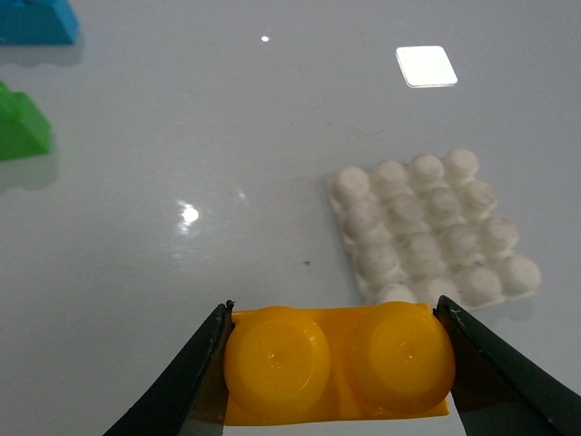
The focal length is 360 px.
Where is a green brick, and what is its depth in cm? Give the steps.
Location: (20, 127)
Edges: (25, 94), (25, 157)
Apparent size = 157 - 94 = 63 px
True size: about 5.0 cm
Distance = focal length * true size / apparent size = 360 * 5.0 / 63 = 28.6 cm
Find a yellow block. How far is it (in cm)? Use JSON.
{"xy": [338, 364], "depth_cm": 9.2}
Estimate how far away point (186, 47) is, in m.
0.379
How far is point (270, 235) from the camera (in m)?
0.284
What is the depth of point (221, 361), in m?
0.086
